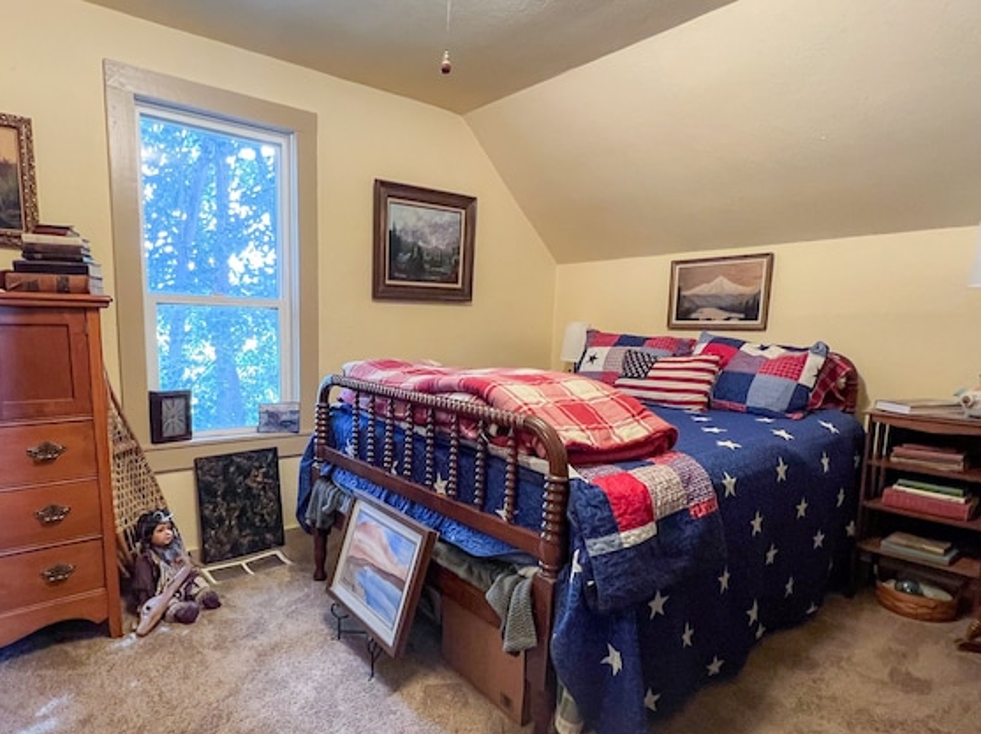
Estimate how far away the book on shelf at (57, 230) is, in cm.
194.6
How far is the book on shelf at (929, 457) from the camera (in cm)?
227.0
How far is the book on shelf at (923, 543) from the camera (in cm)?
235.6
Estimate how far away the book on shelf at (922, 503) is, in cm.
227.5
